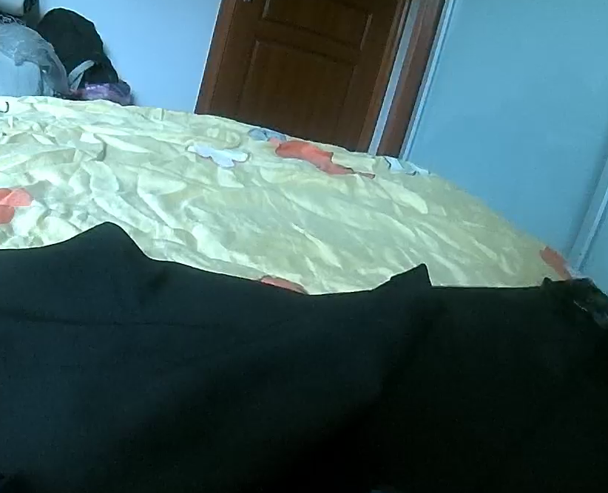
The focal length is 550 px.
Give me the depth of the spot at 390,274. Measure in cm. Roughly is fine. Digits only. 38
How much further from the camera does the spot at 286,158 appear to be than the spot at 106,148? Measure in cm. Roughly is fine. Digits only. 13
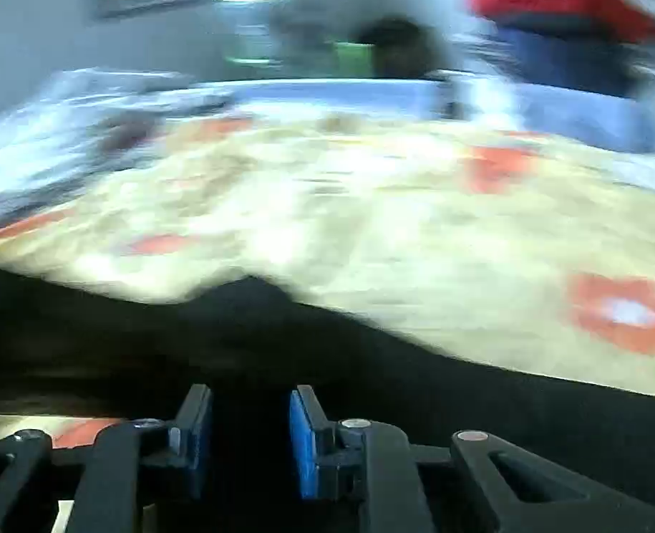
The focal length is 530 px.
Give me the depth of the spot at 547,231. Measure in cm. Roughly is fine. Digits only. 44
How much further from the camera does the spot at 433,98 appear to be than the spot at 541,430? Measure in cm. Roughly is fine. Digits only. 76
